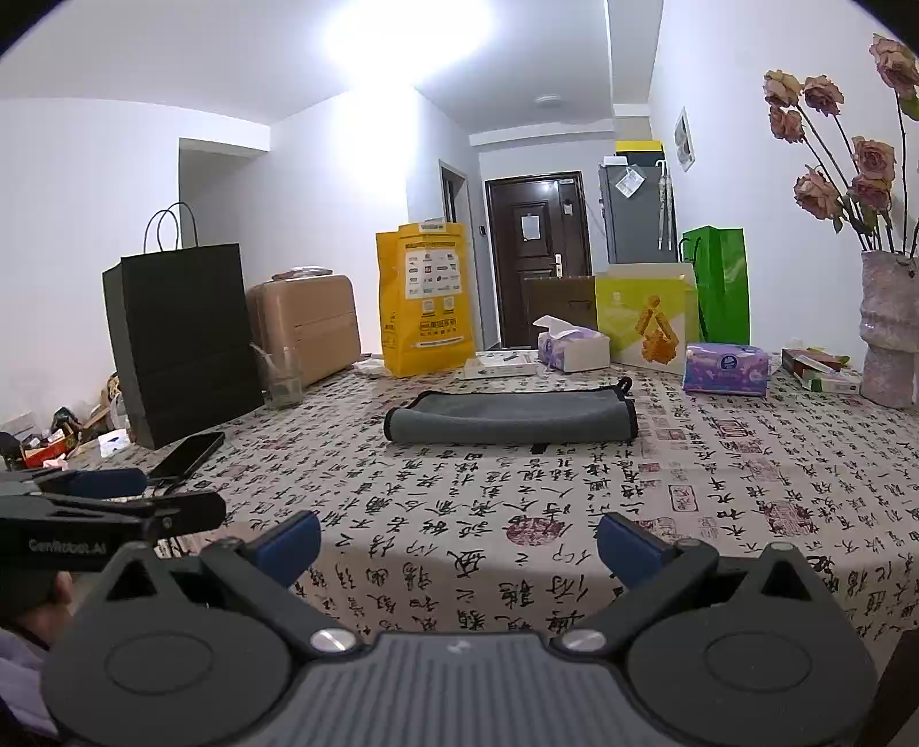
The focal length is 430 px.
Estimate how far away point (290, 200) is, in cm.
317.5
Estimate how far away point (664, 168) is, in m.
2.68
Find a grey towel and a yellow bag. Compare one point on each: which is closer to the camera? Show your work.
Grey towel: pixel (595, 413), depth: about 45.7 cm
Yellow bag: pixel (425, 325), depth: about 84.1 cm
Depths: 45.7 < 84.1
Answer: grey towel
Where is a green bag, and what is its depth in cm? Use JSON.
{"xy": [716, 253], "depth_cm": 64.6}
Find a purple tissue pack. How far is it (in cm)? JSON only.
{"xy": [716, 366], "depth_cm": 55.3}
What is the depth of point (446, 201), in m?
3.86
